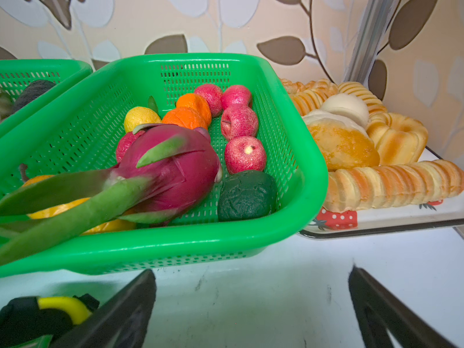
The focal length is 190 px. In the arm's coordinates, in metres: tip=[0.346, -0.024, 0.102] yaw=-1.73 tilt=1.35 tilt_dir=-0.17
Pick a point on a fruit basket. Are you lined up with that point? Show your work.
Fruit basket: at (308, 193)
Spot straight below the gripper: (247, 334)
Gap right in the image ≈ 0.038 m
Gap up in the image ≈ 0.052 m
Image right, in the arm's axes = (cos(yaw), sin(yaw)) = (cos(-1.73), sin(-1.73)) = (-0.159, -0.987)
Image up, in the arm's axes = (-sin(yaw), cos(yaw)) = (0.987, -0.159)
Move = gap right × image right + gap up × image up = 0.038 × (-0.159, -0.987) + 0.052 × (0.987, -0.159) = (0.045, -0.046) m
Target = tip + move = (0.346, -0.024) + (0.045, -0.046) = (0.391, -0.070) m
Length of the move = √(0.045² + (-0.046)²) = 0.064 m
Lined up (within 0.02 m)? 0.064 ≥ 0.02, so no
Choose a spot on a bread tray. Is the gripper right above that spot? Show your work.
Bread tray: at (461, 210)
Spot straight below the gripper: (247, 334)
Gap right in the image ≈ 0.252 m
Gap up in the image ≈ 0.105 m
Image right, in the arm's axes = (cos(yaw), sin(yaw)) = (cos(-1.73), sin(-1.73)) = (-0.159, -0.987)
Image up, in the arm's axes = (-sin(yaw), cos(yaw)) = (0.987, -0.159)
Move = gap right × image right + gap up × image up = 0.252 × (-0.159, -0.987) + 0.105 × (0.987, -0.159) = (0.064, -0.265) m
Target = tip + move = (0.346, -0.024) + (0.064, -0.265) = (0.410, -0.289) m
Length of the move = √(0.064² + (-0.265)²) = 0.273 m
Lined up (within 0.02 m)? 0.273 ≥ 0.02, so no
